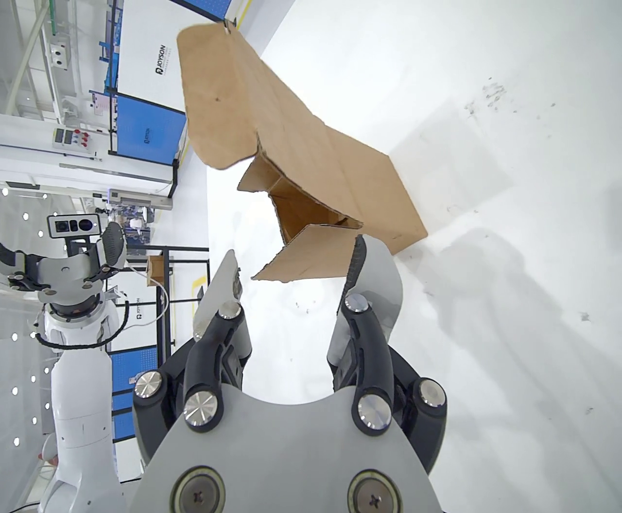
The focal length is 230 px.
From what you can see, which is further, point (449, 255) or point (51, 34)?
point (51, 34)

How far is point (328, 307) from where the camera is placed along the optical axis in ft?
0.828

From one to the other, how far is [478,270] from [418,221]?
51 mm

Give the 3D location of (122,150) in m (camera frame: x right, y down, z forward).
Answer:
(-2.480, -1.464, 3.340)

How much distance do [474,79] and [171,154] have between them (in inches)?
163.57

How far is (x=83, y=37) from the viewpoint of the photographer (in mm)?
2651

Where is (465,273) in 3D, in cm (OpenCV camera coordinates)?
(11.4, 1.5, 14.7)

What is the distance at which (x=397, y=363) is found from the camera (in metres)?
0.076

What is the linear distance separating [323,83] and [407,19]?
0.108 m

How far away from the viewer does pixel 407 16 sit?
17.9cm

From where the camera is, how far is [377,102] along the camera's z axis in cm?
20.6

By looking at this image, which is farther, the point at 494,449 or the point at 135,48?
the point at 135,48

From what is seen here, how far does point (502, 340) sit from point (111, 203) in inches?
198.95

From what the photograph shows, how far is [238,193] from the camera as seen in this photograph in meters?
0.465

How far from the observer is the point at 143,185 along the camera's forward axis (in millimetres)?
3799

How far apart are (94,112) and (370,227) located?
4.926 meters

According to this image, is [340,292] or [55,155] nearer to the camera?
[340,292]

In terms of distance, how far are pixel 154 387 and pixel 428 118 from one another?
0.225m

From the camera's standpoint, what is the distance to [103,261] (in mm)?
283

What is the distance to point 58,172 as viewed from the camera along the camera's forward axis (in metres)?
3.051

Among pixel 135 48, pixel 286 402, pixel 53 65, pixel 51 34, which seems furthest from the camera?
pixel 53 65

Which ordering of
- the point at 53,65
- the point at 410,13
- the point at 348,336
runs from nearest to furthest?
the point at 348,336 < the point at 410,13 < the point at 53,65

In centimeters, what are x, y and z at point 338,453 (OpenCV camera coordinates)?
(1.0, 4.4, 4.9)
